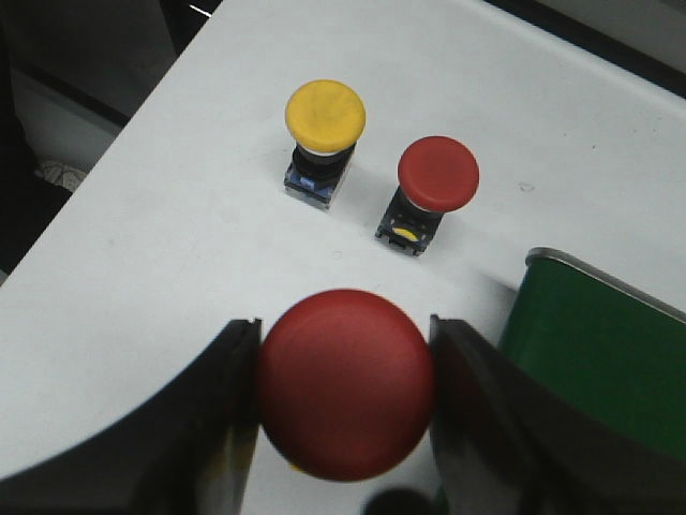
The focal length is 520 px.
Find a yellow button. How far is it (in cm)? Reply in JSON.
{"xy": [325, 112], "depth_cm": 24.8}
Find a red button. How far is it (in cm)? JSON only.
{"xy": [346, 364], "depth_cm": 10.7}
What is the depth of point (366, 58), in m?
0.348
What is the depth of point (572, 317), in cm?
23.3
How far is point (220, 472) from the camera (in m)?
0.087
